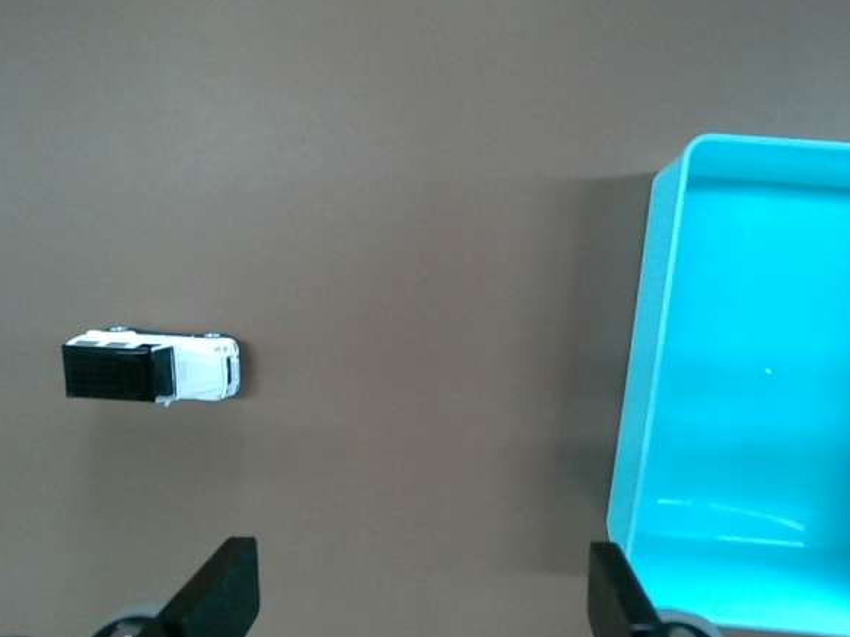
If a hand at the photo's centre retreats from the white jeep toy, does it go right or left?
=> right
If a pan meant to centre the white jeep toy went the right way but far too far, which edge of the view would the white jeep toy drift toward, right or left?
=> right
